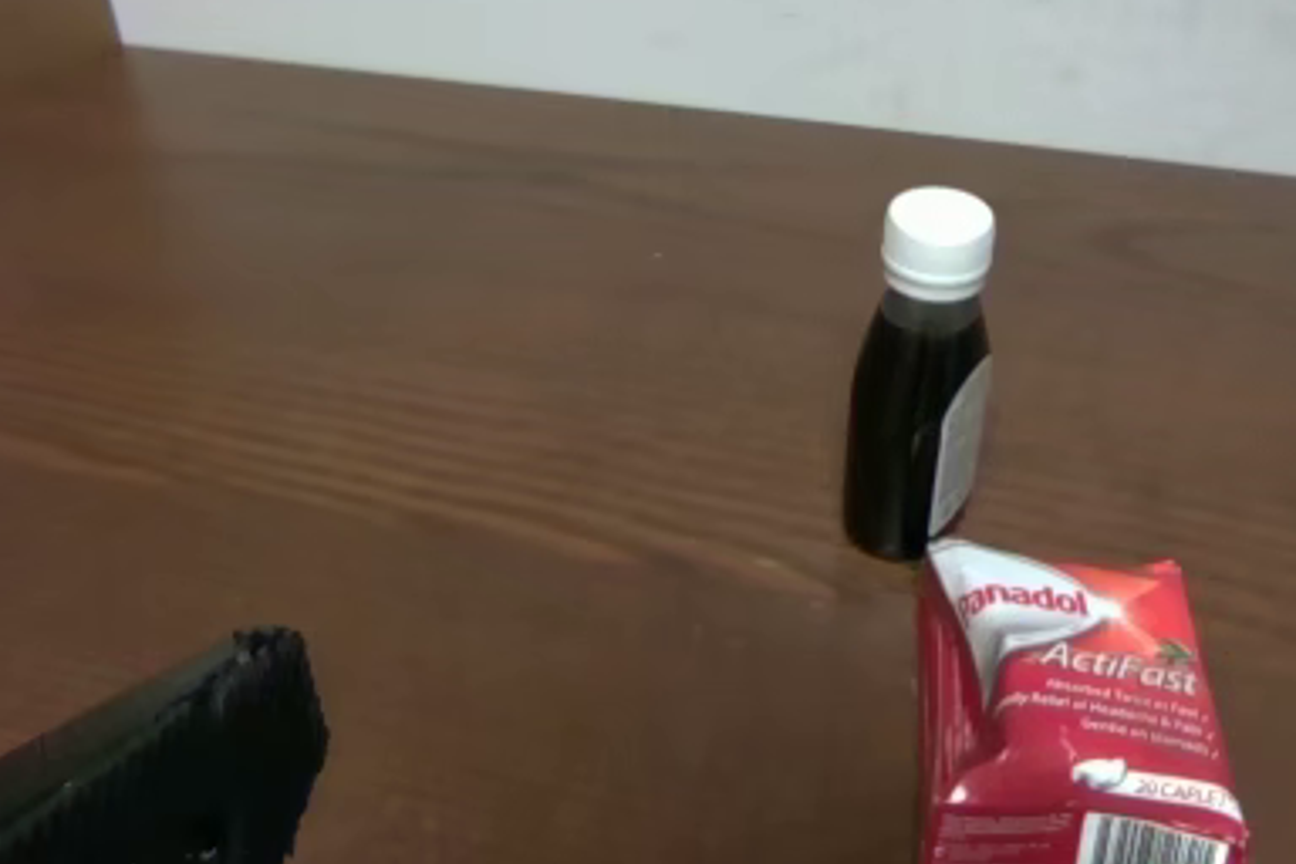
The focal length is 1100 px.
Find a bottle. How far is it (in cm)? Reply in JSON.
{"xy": [919, 389], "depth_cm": 31.1}
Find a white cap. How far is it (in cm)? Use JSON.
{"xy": [943, 224], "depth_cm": 29.4}
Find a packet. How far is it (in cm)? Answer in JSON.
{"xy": [1078, 774], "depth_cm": 23.7}
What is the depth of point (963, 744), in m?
0.257
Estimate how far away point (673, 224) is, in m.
0.520
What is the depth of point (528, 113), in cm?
62.9
